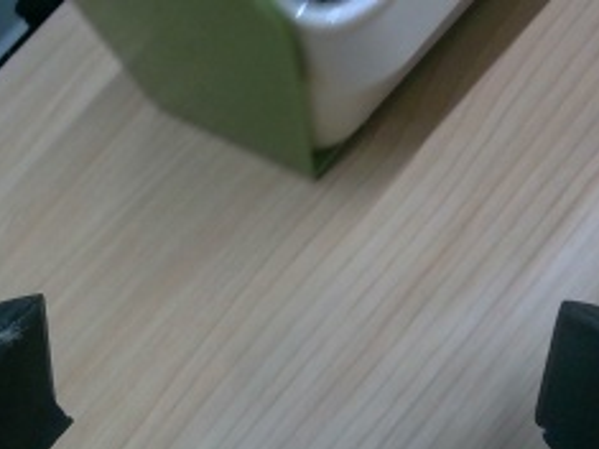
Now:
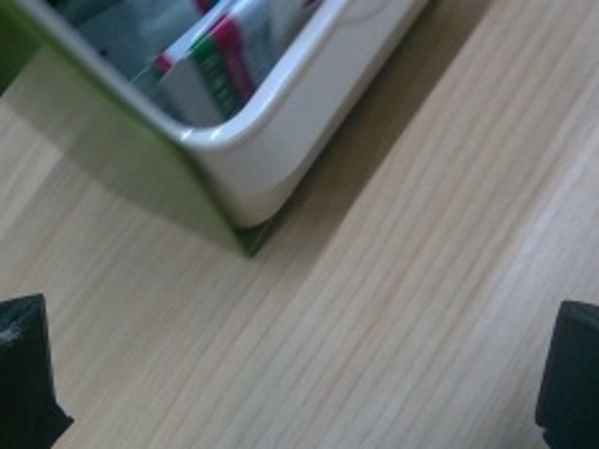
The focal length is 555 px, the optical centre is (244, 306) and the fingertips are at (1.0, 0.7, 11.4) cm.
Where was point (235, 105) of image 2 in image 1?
out of view
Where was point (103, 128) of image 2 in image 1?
[192, 17]
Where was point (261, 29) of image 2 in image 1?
out of view
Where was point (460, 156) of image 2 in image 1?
[551, 94]
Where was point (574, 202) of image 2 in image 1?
out of view
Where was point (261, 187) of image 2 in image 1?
[357, 85]
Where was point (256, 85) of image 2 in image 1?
out of view
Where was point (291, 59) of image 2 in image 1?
out of view
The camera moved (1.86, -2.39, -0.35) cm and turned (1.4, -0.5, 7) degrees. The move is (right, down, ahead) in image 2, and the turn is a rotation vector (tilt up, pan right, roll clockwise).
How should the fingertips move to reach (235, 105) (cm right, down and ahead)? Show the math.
In image 1: out of view, so can't triangulate
Depth by eye ≈ 14.0 cm
Right of the camera = (x - centre x) × depth / focal length = (235 - 244) × 14.0 / 555 = -0.2 cm
Down from the camera = (y - centre y) × depth / focal length = (105 - 306) × 14.0 / 555 = -5.1 cm
From the fingertips = (right, down, depth) - fingertips = (-0.2, -5.1, 14.0) - (1.0, 0.7, 11.4) = (-1.2, -5.8, 2.6) cm
Between the fingers? no
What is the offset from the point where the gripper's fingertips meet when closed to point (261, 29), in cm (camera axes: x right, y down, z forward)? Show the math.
In image 1: out of view, so can't triangulate
Depth by eye ≈ 13.2 cm
Right of the camera = (x - centre x) × depth / focal length = (261 - 244) × 13.2 / 555 = 0.4 cm
Down from the camera = (y - centre y) × depth / focal length = (29 - 306) × 13.2 / 555 = -6.6 cm
From the fingertips = (right, down, depth) - fingertips = (0.4, -6.6, 13.2) - (1.0, 0.7, 11.4) = (-0.6, -7.3, 1.8) cm
Between the fingers? no
